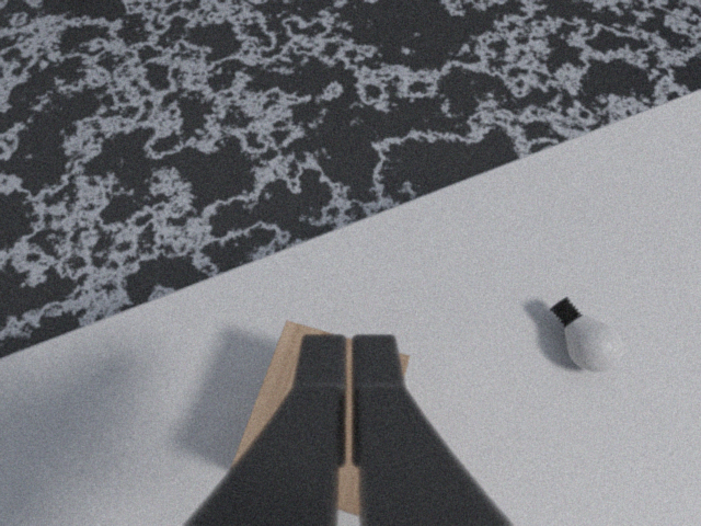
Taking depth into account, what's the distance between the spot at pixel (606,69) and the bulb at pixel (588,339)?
Close to 1624 mm.
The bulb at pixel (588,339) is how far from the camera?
Approximately 242 mm.
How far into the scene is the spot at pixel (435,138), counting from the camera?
It's roughly 1439 mm from the lens.
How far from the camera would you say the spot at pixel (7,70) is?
It's 1551 mm away.
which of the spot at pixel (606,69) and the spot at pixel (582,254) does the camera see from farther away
The spot at pixel (606,69), I'd say.
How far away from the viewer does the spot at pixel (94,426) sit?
It's roughly 244 mm from the lens.
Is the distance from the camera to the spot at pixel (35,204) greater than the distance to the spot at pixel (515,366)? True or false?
True.
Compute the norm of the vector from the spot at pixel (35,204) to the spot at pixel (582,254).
approx 1426 mm
